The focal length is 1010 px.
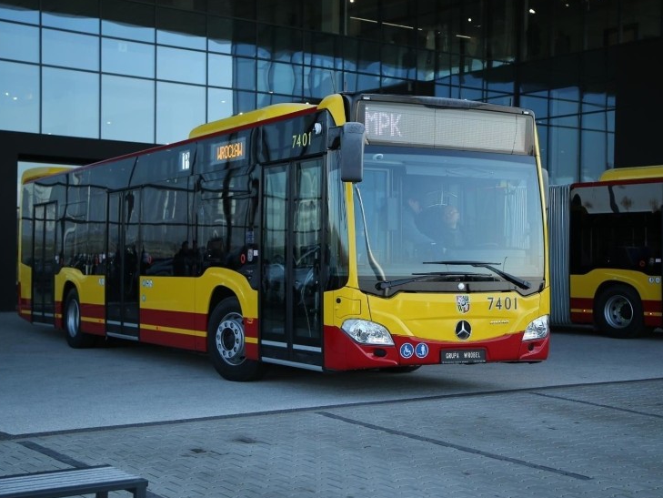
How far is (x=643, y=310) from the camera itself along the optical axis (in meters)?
18.9

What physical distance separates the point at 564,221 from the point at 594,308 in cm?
185

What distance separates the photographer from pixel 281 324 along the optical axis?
36.0ft

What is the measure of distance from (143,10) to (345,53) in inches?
288

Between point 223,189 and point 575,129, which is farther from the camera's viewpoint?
point 575,129

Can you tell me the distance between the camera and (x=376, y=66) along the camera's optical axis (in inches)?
1357

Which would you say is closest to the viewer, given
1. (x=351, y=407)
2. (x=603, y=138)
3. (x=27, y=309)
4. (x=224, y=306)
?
(x=351, y=407)

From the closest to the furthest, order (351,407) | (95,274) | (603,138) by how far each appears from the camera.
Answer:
(351,407) → (95,274) → (603,138)

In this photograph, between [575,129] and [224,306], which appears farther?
[575,129]

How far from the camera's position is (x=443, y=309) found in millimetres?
10269

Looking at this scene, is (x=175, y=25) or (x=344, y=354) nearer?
(x=344, y=354)

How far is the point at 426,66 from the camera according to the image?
118 ft

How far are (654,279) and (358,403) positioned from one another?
1025 cm

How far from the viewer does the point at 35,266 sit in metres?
19.0

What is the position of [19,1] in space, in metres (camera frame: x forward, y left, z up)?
(27.12, 8.31, 6.59)

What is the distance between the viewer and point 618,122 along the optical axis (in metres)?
32.8

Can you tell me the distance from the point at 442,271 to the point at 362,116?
5.81 feet

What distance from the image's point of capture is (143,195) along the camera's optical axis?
14479mm

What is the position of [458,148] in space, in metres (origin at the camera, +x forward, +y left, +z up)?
(10.68, -1.34, 1.05)

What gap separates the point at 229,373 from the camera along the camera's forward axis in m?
12.1

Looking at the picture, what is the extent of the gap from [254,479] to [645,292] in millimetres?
13671

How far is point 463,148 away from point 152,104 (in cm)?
2017

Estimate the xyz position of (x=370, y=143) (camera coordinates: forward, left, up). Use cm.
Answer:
(1029, -40, 107)
